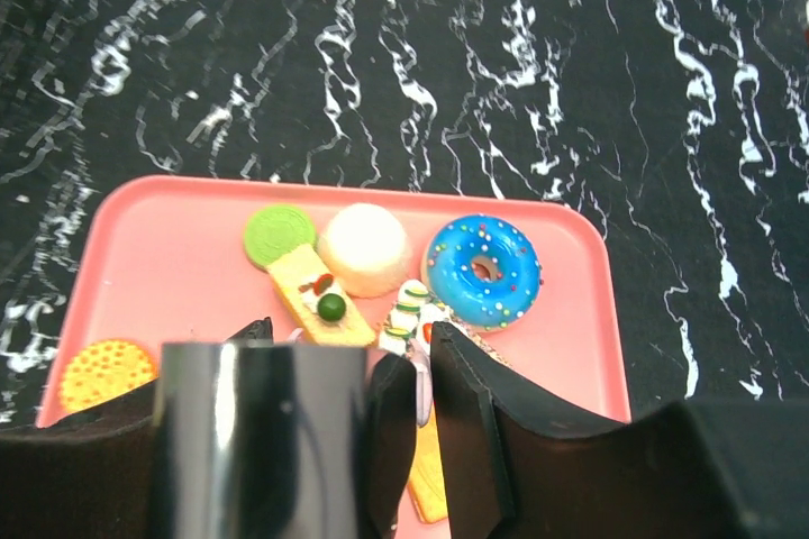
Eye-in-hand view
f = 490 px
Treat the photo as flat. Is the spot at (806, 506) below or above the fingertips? In the photo, the spot at (806, 506) is below the fingertips.
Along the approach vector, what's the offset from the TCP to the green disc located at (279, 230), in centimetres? I'd say 12.5 centimetres.
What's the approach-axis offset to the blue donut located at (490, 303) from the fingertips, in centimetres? The blue donut located at (490, 303) is 7.4 centimetres ahead.
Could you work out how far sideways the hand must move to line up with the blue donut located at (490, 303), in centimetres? Looks like 7.2 centimetres right.
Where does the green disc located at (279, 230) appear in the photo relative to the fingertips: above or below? The green disc located at (279, 230) appears above the fingertips in the photo.
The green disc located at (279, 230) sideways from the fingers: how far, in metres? From here, 0.047 metres left.
